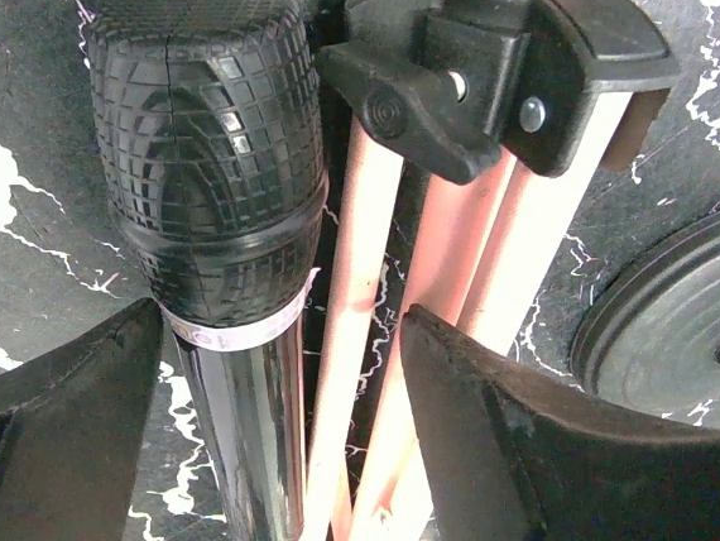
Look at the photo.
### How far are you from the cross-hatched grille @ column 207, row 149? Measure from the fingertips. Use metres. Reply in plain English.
Approximately 0.07 metres.

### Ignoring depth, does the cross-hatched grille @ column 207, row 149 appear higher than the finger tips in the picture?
Yes.

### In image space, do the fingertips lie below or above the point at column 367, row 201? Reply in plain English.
In the shot, the fingertips are below the point at column 367, row 201.

